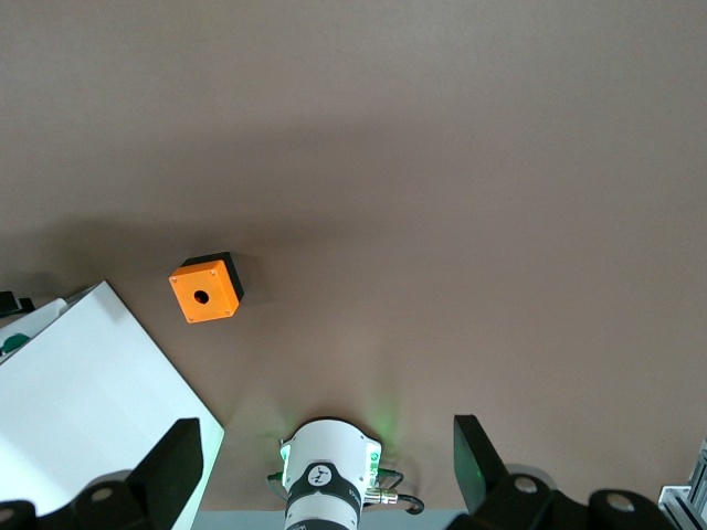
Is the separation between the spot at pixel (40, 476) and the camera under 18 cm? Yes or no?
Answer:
No
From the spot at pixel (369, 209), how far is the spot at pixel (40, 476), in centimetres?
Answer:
49.7
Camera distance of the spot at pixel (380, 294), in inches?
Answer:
26.3
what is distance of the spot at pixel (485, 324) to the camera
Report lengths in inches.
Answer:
26.8
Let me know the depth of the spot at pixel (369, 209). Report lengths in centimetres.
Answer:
61.0
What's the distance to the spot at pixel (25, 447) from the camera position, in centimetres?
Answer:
45.4
